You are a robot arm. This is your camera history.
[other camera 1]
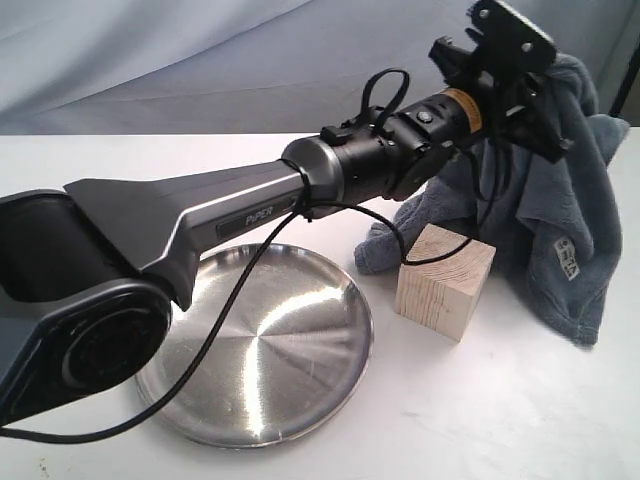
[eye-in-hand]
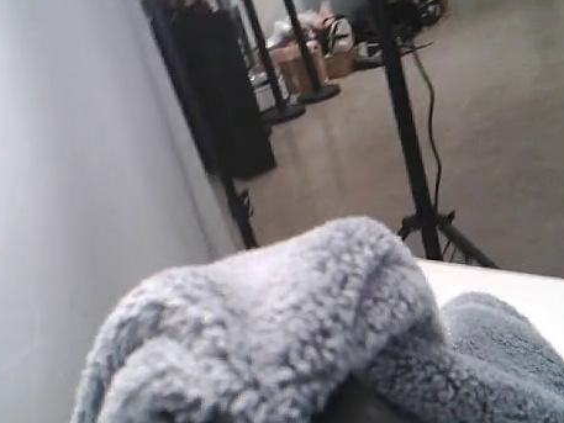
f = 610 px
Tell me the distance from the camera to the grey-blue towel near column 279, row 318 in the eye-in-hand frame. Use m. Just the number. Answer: 0.08
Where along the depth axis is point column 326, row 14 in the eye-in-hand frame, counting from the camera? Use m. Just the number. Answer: 4.27
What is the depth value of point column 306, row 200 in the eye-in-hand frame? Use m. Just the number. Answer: 2.67
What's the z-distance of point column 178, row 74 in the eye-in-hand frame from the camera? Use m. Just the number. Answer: 0.93
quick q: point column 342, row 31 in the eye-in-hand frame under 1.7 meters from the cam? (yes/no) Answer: No
